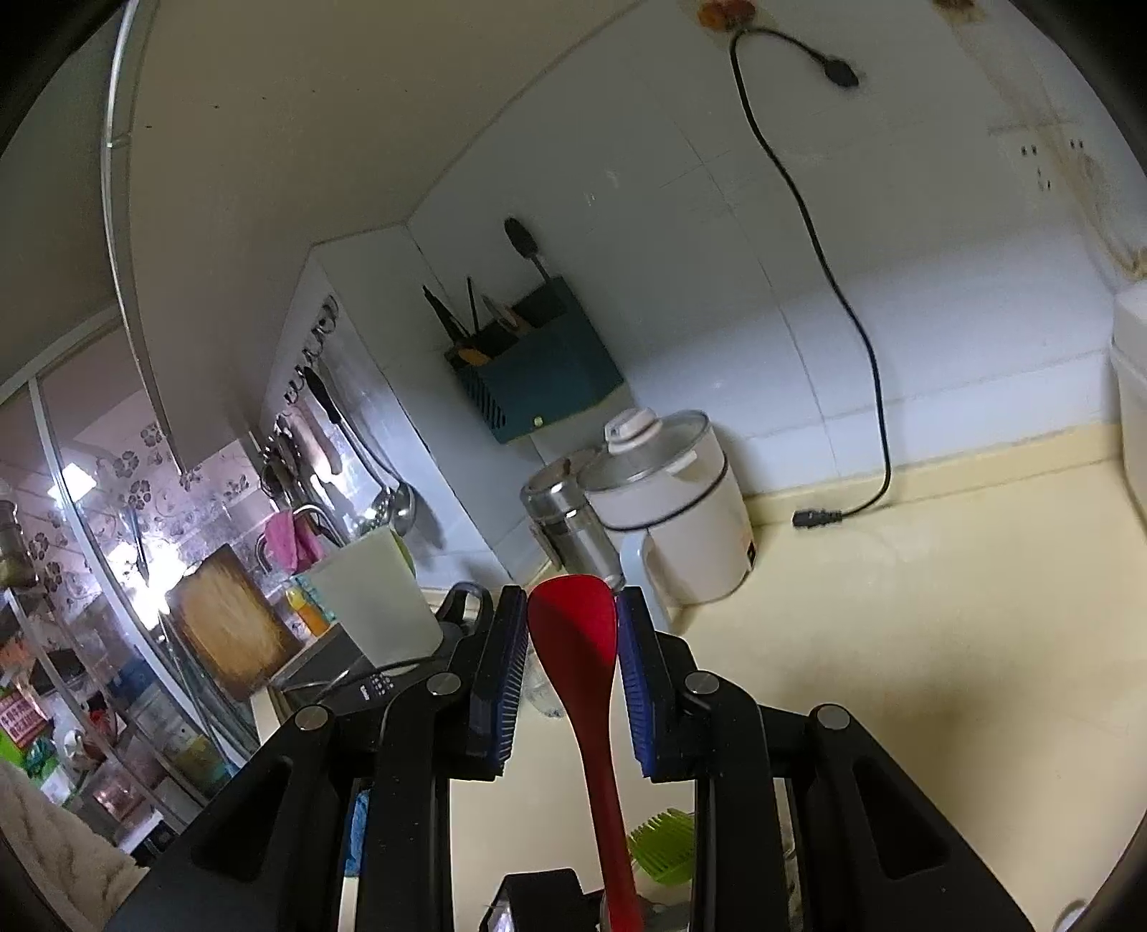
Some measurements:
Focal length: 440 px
[request] Would you say the white rice cooker is wider than 7 cm? (Y/N)
[reply] Y
[request] How must the teal utensil holder seen at (551, 373) translate in the camera frame (left/right, up/down, forward/back) to arrive where the white rice cooker seen at (663, 490) is? Use centimeters. Positive means left and up and forward.
[reply] (-11.5, -14.6, -11.2)
